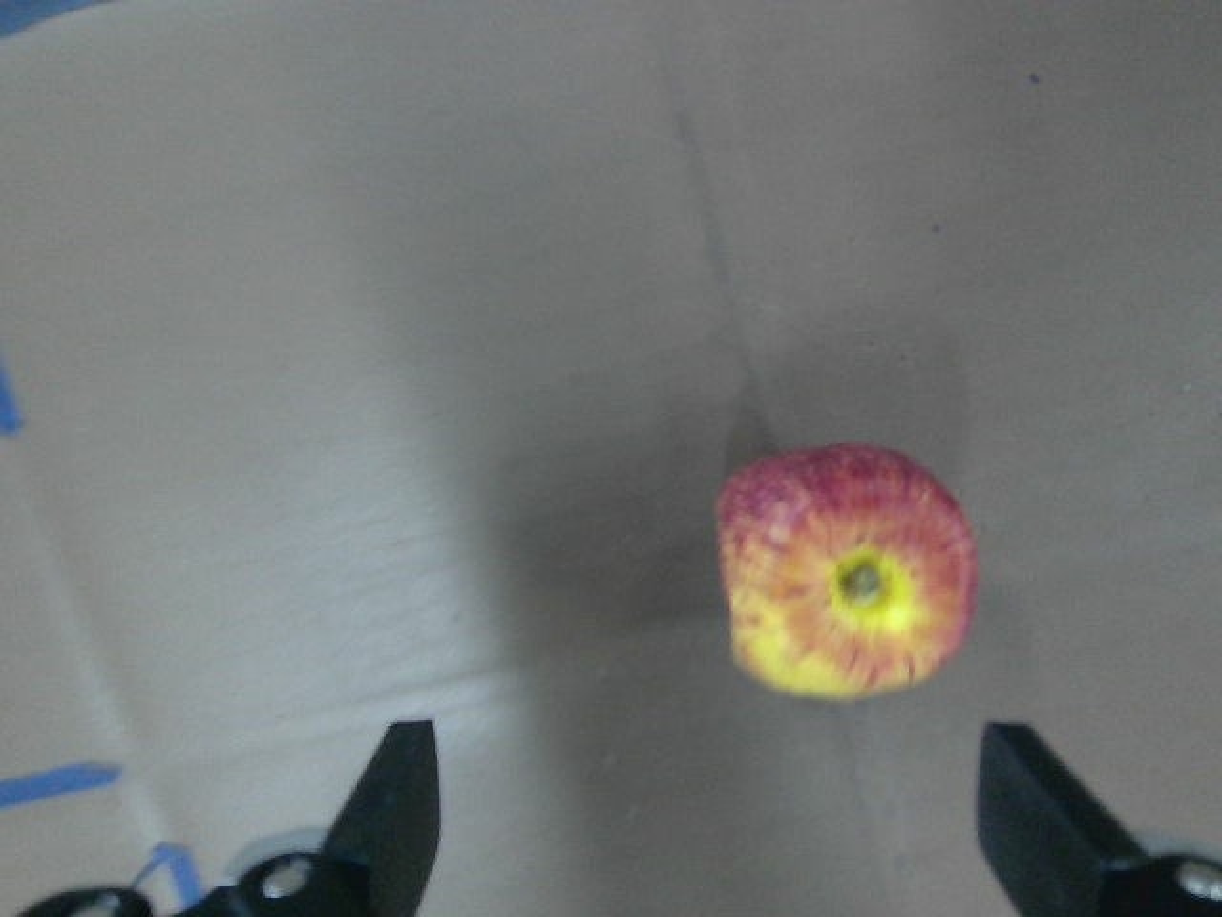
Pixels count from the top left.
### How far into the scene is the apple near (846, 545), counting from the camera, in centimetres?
22.5 cm.

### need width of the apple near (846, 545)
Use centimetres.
6.7 cm.

